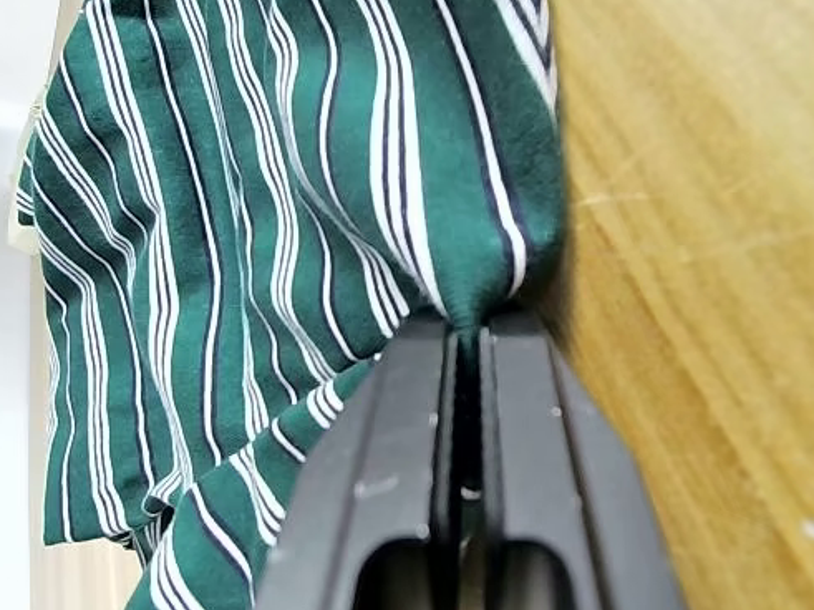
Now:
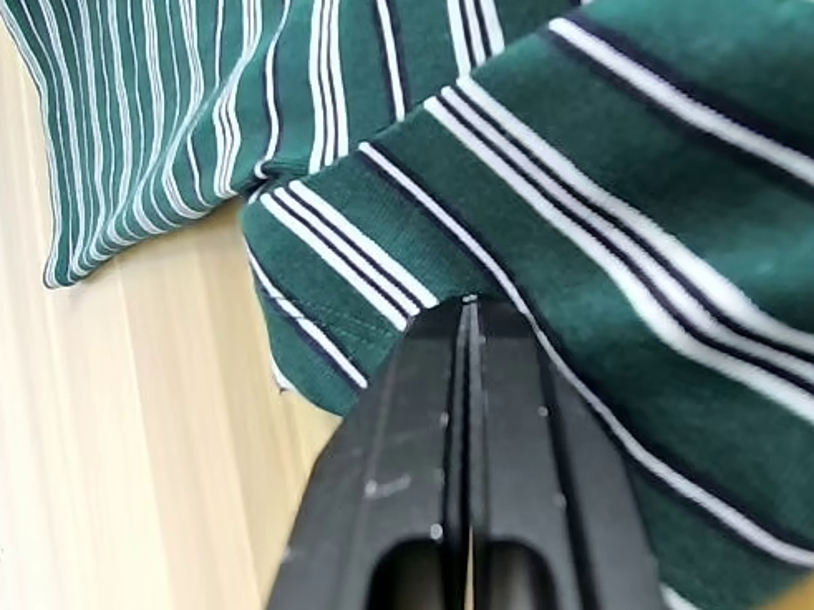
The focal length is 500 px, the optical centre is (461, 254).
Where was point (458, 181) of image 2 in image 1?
moved
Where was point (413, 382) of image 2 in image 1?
on the gripper
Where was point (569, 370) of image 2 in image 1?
moved
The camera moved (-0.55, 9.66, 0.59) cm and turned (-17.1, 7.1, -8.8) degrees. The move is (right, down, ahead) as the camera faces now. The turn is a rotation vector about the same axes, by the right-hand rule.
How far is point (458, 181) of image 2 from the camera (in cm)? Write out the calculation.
In image 1: it moved, so can't triangulate
Depth by eye: about 8.9 cm
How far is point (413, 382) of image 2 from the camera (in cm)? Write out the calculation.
In image 1: it moves with the camera, so can't triangulate
Depth by eye: about 6.8 cm
